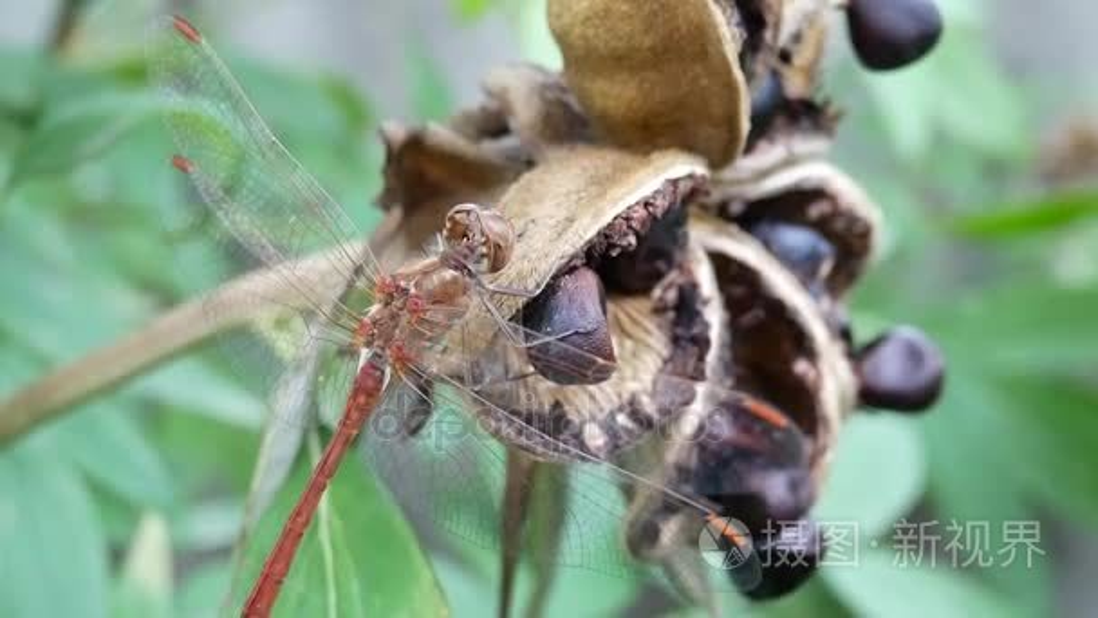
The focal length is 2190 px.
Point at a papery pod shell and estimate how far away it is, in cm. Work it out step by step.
Location: (587, 234)
Edges: (595, 147), (598, 454)
Apparent size = sqrt((598 - 595)**2 + (454 - 147)**2) = 307 px
Physical size ~ 2.2 cm
Depth = focal length * physical size / apparent size = 2190 * 2.2 / 307 = 15.7 cm
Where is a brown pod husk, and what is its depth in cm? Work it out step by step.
Location: (750, 365)
Edges: (670, 557), (779, 264)
Apparent size = sqrt((779 - 670)**2 + (557 - 264)**2) = 313 px
Physical size ~ 2.3 cm
Depth = focal length * physical size / apparent size = 2190 * 2.3 / 313 = 16.1 cm
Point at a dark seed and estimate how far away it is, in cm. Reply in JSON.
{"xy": [752, 468], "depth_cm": 16.1}
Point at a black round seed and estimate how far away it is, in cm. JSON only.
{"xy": [571, 329], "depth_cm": 14.5}
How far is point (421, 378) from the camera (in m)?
0.17
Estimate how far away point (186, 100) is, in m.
0.17
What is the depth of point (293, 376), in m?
0.17
